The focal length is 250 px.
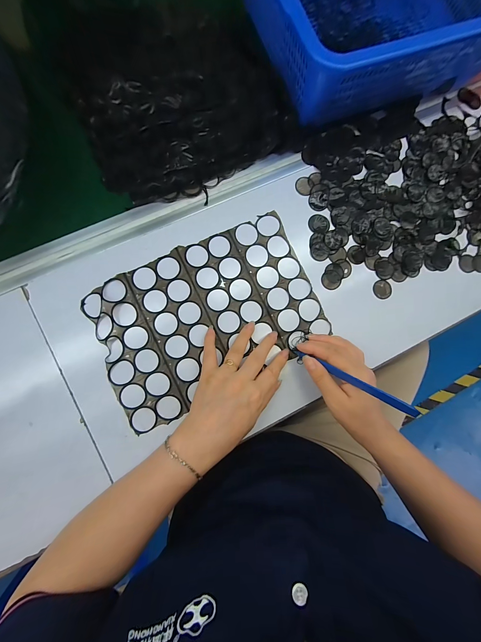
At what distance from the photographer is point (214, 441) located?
25.1cm

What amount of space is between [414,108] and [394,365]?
43.3cm

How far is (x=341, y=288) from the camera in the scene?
1.172 ft

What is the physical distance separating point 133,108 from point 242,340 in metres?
0.344

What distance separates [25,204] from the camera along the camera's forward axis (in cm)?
32.8

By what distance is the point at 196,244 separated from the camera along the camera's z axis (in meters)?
0.340

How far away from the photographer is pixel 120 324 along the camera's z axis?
1.028 feet

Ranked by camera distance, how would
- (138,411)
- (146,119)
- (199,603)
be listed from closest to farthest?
1. (199,603)
2. (138,411)
3. (146,119)

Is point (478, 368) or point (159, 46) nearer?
point (159, 46)

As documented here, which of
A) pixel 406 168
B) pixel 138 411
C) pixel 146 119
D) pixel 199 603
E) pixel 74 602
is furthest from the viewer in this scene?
pixel 406 168

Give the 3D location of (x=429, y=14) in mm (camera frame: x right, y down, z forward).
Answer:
(307, -497, 429)

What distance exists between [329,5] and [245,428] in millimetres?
648

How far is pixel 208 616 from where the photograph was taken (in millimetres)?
159

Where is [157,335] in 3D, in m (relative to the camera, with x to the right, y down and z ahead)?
(-0.108, 0.020, 0.322)

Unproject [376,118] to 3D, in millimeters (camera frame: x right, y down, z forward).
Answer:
(206, -307, 394)

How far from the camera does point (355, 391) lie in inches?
10.73

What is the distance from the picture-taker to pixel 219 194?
0.354 m

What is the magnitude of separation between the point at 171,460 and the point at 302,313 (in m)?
0.239

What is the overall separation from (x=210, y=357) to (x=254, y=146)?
0.299 meters

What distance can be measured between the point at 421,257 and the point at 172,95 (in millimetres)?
419

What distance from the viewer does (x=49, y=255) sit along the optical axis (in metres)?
0.318

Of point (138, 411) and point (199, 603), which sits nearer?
point (199, 603)

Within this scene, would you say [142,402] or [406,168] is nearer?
[142,402]
